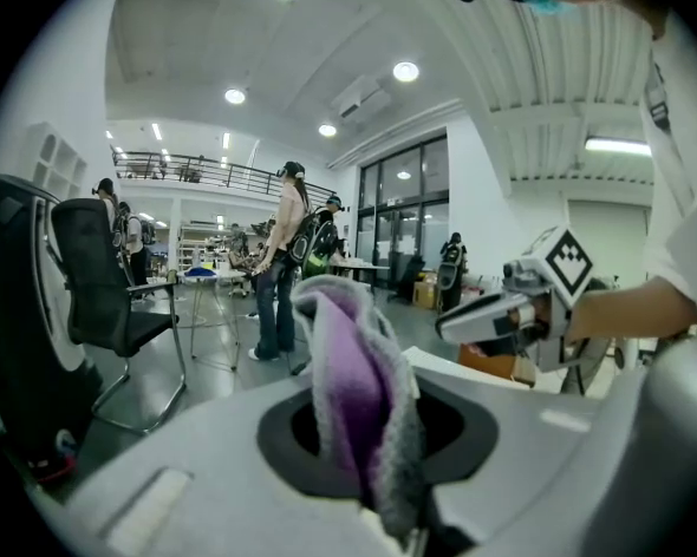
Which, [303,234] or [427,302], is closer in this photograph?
[303,234]

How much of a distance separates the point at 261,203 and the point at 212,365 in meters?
5.227

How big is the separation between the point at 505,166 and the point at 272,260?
3313 mm

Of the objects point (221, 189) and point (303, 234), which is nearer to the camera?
point (303, 234)

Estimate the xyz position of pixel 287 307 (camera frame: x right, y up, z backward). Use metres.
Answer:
(-0.519, -0.245, -1.487)

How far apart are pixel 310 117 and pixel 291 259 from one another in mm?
5822

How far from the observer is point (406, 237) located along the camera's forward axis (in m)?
4.820

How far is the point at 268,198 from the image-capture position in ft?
16.902

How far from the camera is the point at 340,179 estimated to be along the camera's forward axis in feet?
21.158

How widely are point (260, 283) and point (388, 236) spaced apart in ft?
15.099

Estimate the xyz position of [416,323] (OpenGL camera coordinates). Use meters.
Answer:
(0.991, -0.676, -2.462)

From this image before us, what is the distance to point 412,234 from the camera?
4658mm

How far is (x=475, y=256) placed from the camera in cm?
318.7

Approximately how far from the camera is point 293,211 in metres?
1.241

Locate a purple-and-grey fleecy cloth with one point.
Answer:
(357, 375)

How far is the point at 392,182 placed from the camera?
5.098 metres

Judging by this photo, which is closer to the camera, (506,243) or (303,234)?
(303,234)

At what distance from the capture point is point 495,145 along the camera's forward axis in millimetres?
1465
